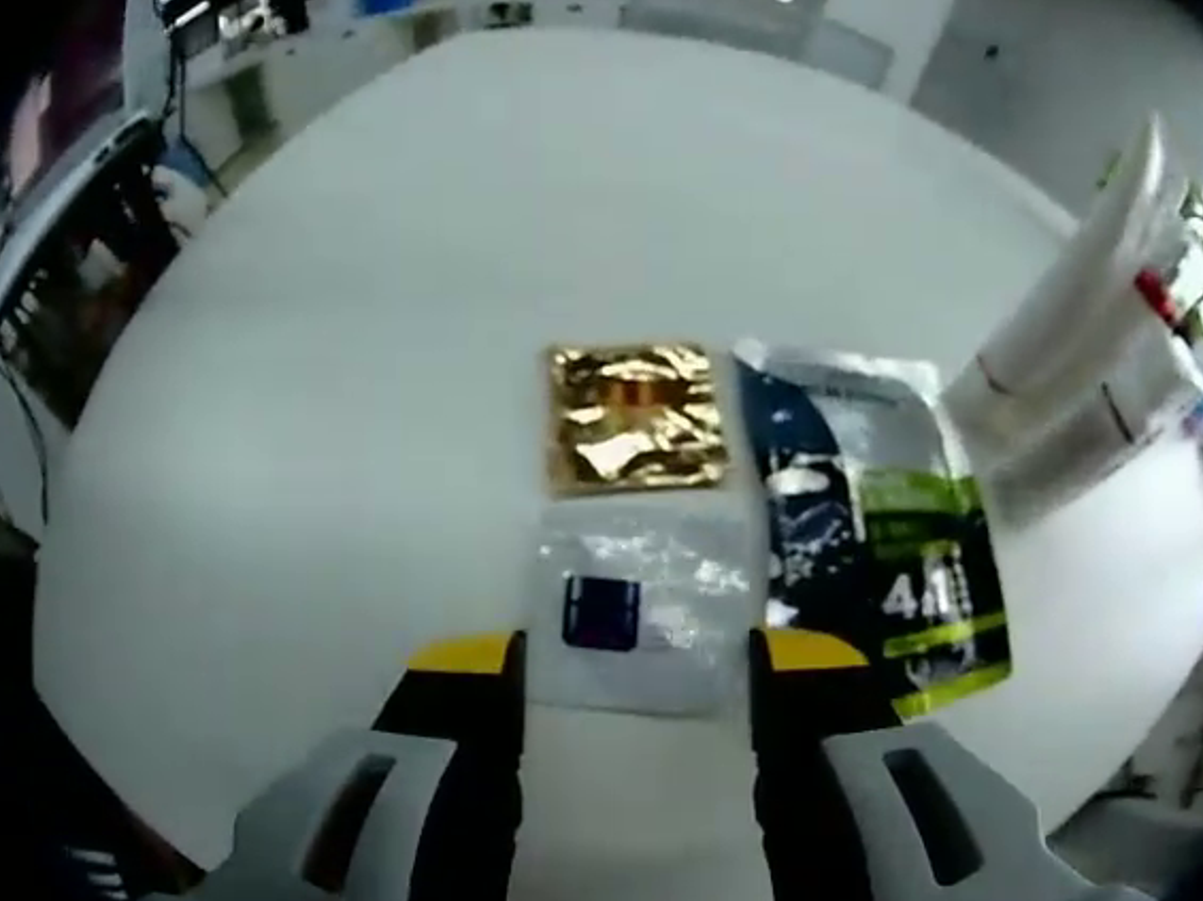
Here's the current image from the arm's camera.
Depth to the crinkled gold foil packet at (633, 405), please. (in cm)
~16.8 cm.
Not the length, the width: how wide is the crinkled gold foil packet at (633, 405)? (in cm)
~6.3 cm.
